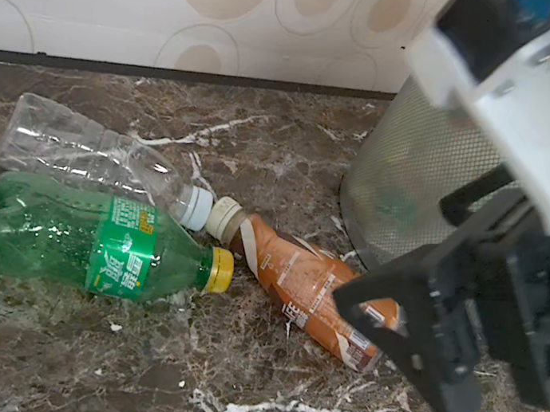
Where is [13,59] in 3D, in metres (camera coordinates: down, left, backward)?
(-0.120, 0.228, -0.462)

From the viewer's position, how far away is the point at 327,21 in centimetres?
63.1

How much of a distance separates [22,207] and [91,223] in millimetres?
40

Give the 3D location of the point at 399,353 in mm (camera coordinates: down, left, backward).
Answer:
(61, -54, -237)

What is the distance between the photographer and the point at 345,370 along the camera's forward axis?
42.8 centimetres

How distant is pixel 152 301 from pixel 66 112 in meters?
0.14

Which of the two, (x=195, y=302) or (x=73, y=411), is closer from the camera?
(x=73, y=411)

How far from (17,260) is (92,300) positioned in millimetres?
62

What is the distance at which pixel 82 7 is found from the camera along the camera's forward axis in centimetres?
49.5

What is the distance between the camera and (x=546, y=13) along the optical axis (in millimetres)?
184

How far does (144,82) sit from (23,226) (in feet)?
0.78

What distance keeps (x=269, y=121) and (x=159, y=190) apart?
0.20 m

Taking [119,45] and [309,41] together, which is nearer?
[119,45]

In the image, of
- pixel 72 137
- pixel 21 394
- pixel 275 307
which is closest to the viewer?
pixel 21 394

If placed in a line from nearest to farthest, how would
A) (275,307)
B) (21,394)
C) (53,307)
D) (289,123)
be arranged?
(21,394) < (53,307) < (275,307) < (289,123)

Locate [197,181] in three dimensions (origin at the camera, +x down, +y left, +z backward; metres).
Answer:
(-0.020, 0.070, -0.475)

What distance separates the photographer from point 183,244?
36.5cm

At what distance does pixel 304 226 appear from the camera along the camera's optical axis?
0.50 metres

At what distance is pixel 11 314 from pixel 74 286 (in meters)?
0.04

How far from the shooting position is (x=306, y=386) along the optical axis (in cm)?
40.4

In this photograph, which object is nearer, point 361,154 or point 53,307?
point 53,307

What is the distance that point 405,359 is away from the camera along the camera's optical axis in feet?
0.77

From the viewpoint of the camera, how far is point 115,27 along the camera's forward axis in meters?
0.53
